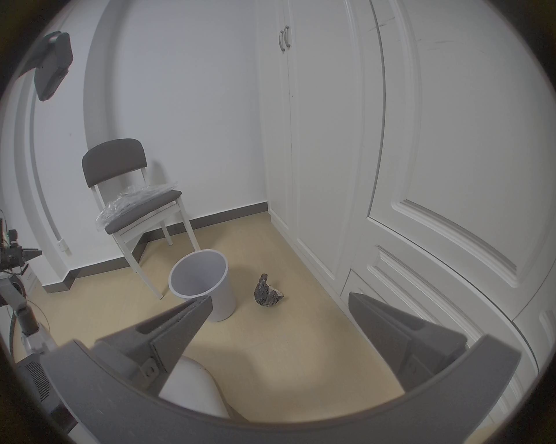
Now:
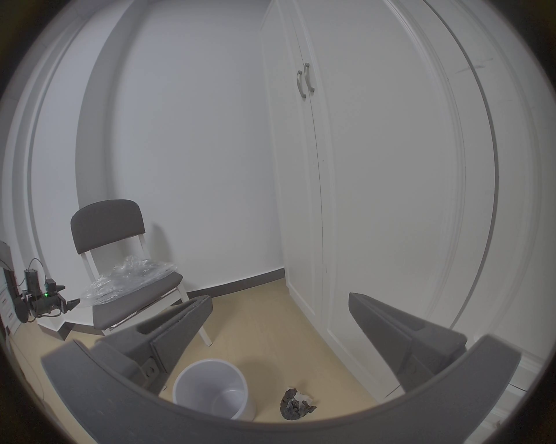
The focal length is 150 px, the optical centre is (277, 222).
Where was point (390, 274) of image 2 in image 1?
[330, 168]
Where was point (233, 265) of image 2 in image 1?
[223, 196]
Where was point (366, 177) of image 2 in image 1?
[315, 103]
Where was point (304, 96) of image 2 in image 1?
[283, 50]
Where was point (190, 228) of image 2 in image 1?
[186, 163]
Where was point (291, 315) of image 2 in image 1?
[270, 236]
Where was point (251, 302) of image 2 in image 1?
[238, 227]
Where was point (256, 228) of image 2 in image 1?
[243, 163]
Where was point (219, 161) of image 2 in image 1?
[212, 103]
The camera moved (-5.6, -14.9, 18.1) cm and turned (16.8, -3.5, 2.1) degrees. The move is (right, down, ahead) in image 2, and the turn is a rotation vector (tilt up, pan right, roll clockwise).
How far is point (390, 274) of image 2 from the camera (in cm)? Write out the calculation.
Match in image 1: (330, 168)
Lens distortion: too large to triangulate
Depth by eye ≈ 25.8 cm
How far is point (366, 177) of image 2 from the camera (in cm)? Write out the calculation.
Match in image 1: (315, 103)
Lens distortion: too large to triangulate
Depth by eye ≈ 27.8 cm
